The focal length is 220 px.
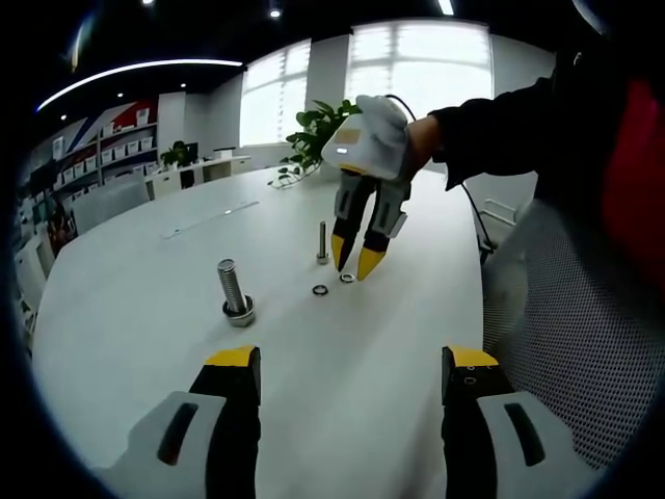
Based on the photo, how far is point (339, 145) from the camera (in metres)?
0.18

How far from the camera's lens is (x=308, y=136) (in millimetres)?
774

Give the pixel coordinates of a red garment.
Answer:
(636,156)

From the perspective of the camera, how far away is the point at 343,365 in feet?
0.56

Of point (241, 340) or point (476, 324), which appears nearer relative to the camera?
point (241, 340)

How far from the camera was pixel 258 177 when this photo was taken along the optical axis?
999 millimetres

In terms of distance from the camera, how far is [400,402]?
0.456 feet

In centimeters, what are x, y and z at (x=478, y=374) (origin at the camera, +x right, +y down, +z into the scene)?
(5.8, 5.3, 7.4)

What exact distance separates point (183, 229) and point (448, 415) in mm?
561

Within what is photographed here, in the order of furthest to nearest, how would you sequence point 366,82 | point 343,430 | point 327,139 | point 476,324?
point 366,82, point 327,139, point 476,324, point 343,430

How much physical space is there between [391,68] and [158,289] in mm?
3023

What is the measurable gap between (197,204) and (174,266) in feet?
1.38

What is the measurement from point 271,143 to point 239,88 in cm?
181.8

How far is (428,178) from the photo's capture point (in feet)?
4.15

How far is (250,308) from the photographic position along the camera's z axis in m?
0.20

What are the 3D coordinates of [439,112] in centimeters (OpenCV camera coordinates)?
(12.2, -18.7, 22.7)

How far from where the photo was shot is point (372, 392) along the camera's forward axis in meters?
0.15

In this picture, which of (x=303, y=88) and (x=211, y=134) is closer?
(x=303, y=88)
